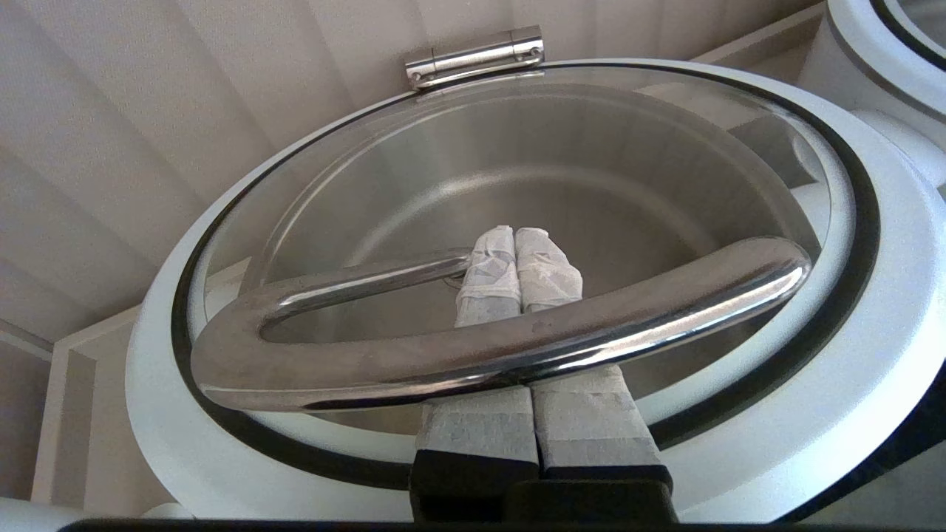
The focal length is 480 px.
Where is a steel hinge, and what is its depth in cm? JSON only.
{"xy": [507, 50], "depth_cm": 38.4}
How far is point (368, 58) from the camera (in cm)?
39.2
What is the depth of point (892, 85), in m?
0.30
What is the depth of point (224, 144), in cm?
39.1
